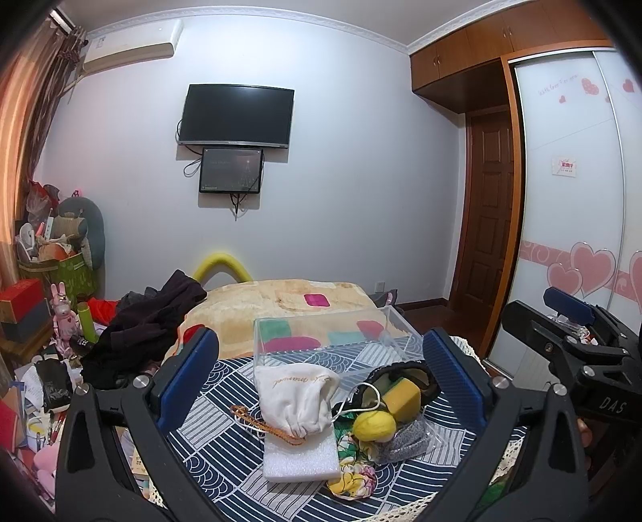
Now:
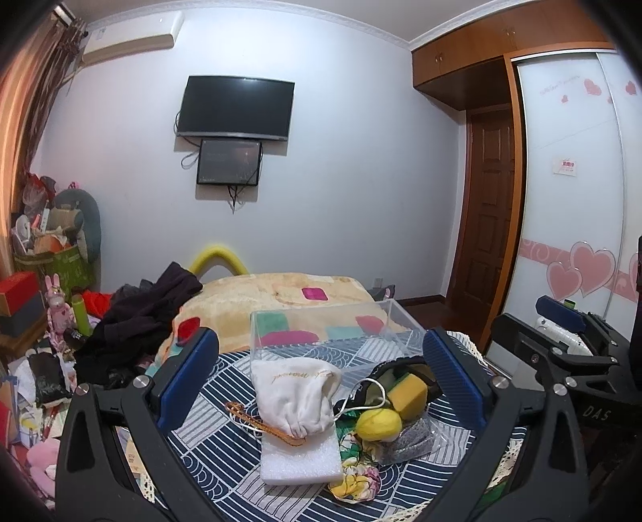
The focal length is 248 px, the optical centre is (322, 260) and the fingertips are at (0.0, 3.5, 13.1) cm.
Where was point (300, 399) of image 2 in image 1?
[299, 402]
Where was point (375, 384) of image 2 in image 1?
[371, 387]
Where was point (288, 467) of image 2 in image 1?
[288, 465]
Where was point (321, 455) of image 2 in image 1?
[319, 454]
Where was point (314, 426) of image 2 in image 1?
[313, 427]
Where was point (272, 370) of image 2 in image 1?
[274, 375]
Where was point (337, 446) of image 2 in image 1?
[335, 446]
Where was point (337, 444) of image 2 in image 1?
[335, 444]
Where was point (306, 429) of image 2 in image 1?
[305, 429]
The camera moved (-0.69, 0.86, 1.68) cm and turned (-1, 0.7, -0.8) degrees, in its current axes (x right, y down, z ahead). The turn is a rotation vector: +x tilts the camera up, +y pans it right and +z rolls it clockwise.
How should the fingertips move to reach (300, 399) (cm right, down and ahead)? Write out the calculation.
Match in image 1: (299, 402)
Lens distortion: too large to triangulate
Estimated depth ≈ 20.7 cm
Right of the camera ≈ -2.1 cm
Down from the camera ≈ 13.2 cm
From the fingertips = (right, down, depth) − fingertips = (-2.1, 13.2, 20.7) − (0.0, 3.5, 13.1) = (-2.1, 9.7, 7.6) cm
Between the fingers? no
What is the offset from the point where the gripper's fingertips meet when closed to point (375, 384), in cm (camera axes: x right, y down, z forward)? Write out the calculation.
Match in image 1: (371, 387)
Lens distortion: too large to triangulate
Estimated depth ≈ 24.7 cm
Right of the camera ≈ 6.0 cm
Down from the camera ≈ 13.8 cm
From the fingertips = (right, down, depth) − fingertips = (6.0, 13.8, 24.7) − (0.0, 3.5, 13.1) = (6.0, 10.3, 11.6) cm
Between the fingers? no
